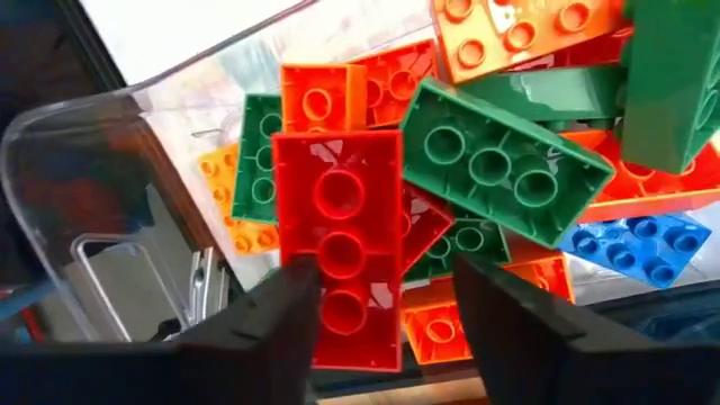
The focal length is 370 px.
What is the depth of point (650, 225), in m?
0.146
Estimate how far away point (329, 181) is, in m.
0.092
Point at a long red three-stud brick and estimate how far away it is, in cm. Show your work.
Position in the image: (341, 243)
Endpoints: (336, 132), (341, 367)
Span in pixels = √((341 − 336)² + (367 − 132)²) = 235 px
True span ≈ 6.1 cm
Depth = focal length × true span ÷ span in pixels = 370 × 6.1 ÷ 235 = 9.6 cm
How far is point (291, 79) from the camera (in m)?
0.140
